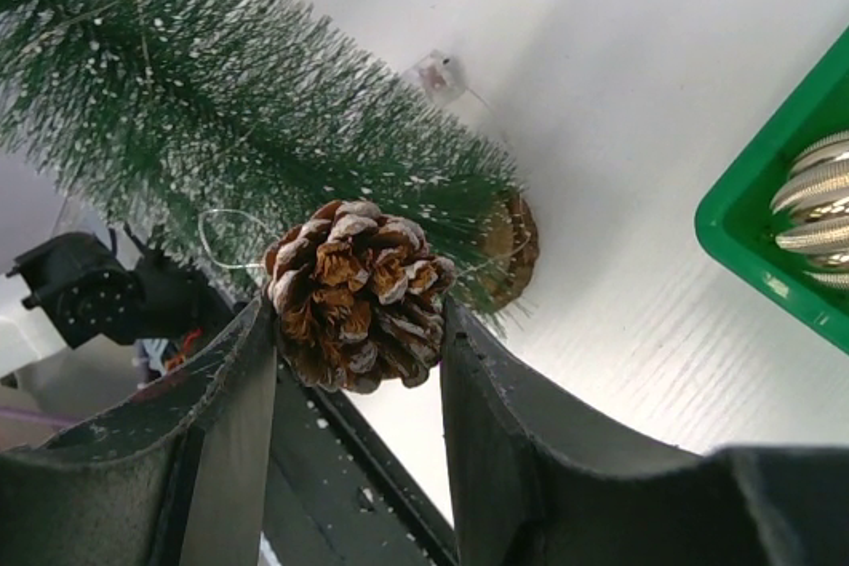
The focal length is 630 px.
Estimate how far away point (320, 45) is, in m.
0.229
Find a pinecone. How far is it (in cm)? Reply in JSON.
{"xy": [355, 286], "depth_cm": 13.2}
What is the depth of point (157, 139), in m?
0.208
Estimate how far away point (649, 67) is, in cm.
35.0
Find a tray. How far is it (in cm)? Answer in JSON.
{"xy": [846, 91], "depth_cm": 24.6}
